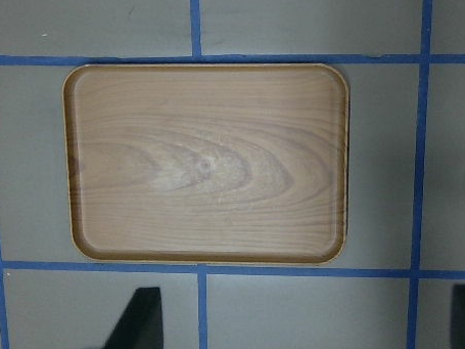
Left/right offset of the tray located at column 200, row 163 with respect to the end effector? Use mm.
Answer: left 86
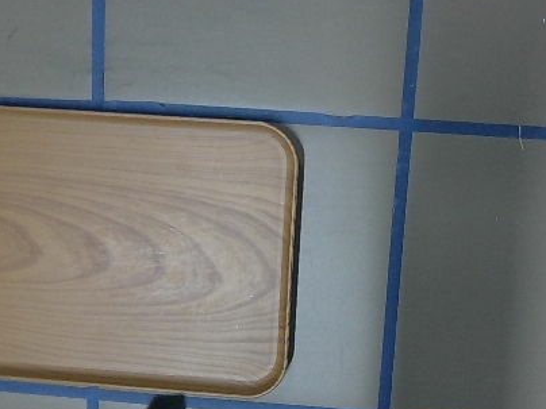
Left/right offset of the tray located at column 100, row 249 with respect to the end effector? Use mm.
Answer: left 195
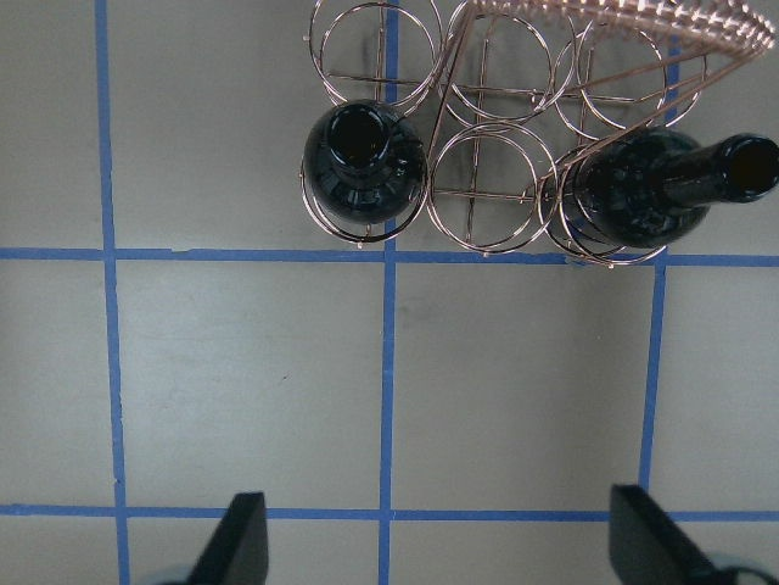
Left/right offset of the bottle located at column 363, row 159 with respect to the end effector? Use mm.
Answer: left 24
